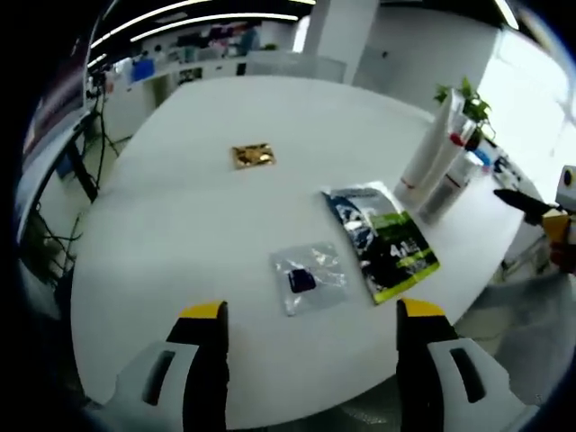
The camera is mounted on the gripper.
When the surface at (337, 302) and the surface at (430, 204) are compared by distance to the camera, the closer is the surface at (337, 302).
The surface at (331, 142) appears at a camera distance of 13.5 in.
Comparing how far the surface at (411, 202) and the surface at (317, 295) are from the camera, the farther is the surface at (411, 202).
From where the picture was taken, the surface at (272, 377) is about 4.3 in away.
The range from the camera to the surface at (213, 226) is 7.3 in.
